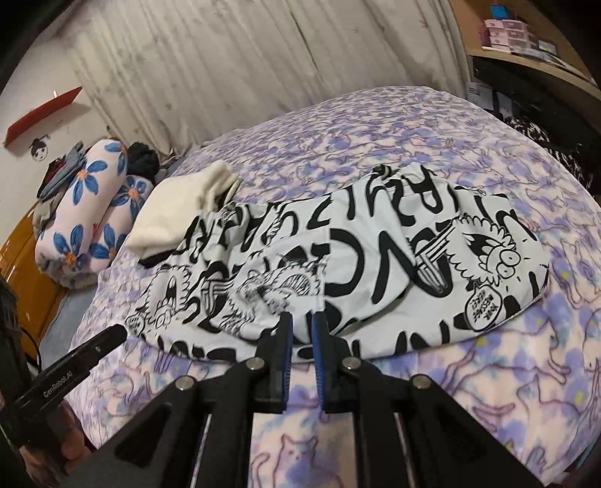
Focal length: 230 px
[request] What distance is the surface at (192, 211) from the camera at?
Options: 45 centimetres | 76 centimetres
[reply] 45 centimetres
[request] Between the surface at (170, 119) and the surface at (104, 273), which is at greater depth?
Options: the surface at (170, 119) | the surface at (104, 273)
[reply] the surface at (170, 119)
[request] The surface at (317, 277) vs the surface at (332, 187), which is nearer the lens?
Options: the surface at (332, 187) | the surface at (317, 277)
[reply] the surface at (317, 277)
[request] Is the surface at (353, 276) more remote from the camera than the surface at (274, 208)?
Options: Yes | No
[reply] No
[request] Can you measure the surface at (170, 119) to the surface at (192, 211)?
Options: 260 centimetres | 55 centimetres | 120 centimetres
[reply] 120 centimetres
